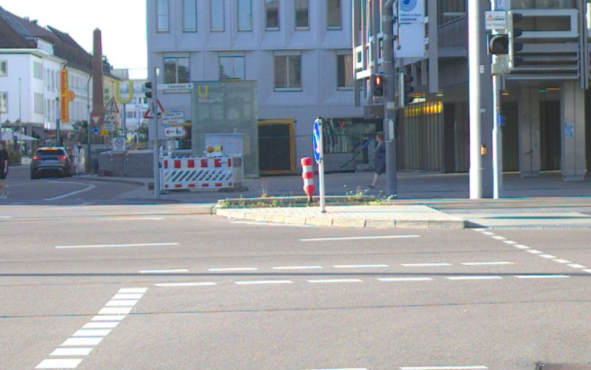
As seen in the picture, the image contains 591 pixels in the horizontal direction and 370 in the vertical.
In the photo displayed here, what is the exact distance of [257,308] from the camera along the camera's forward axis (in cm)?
1833

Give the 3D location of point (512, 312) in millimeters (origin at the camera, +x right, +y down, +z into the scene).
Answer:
(1734, 1013, 17632)

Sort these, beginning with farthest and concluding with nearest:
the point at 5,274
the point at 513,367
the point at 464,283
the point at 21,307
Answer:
the point at 5,274
the point at 464,283
the point at 21,307
the point at 513,367

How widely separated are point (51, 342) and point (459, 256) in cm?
953

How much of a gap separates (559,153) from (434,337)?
195 ft

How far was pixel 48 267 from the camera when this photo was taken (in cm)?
2317

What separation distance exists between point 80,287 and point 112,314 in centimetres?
293

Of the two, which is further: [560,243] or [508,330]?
[560,243]

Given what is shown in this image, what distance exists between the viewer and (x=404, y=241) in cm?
2635

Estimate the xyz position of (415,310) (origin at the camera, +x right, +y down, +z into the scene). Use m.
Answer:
(0.98, 1.01, 18.04)

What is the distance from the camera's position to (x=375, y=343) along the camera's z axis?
15145 millimetres

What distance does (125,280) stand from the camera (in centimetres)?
2136

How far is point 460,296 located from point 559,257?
16.3 feet

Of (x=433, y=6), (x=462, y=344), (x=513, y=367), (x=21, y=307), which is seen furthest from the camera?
(x=433, y=6)

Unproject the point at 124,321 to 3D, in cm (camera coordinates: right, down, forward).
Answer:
(-133, 105, 1723)

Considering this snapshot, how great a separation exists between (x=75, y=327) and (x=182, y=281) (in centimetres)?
465

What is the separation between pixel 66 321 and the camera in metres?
17.2

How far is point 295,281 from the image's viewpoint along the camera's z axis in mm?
20878

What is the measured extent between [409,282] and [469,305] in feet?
8.25

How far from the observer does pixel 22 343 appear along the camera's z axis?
50.5 feet

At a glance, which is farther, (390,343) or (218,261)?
(218,261)

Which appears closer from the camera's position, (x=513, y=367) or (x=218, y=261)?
(x=513, y=367)

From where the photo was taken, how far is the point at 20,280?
69.9 ft
